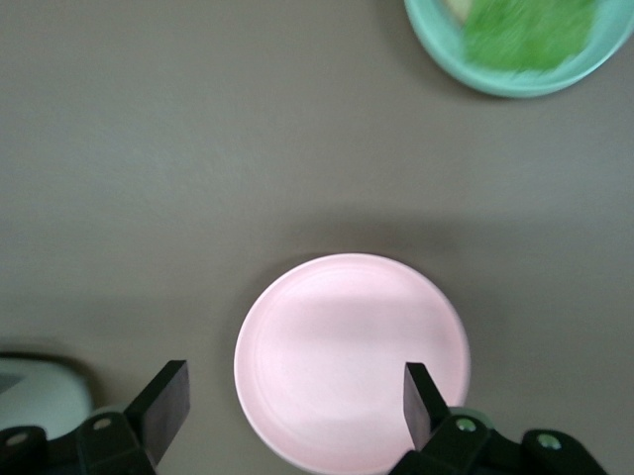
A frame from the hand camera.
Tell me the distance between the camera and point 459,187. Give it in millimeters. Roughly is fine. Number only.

340

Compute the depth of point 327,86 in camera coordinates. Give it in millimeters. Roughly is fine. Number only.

326

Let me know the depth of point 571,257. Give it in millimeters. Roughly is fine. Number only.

350

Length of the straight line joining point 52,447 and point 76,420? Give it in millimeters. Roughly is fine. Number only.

264

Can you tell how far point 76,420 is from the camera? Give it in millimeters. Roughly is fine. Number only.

314

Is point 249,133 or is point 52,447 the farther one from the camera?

point 249,133

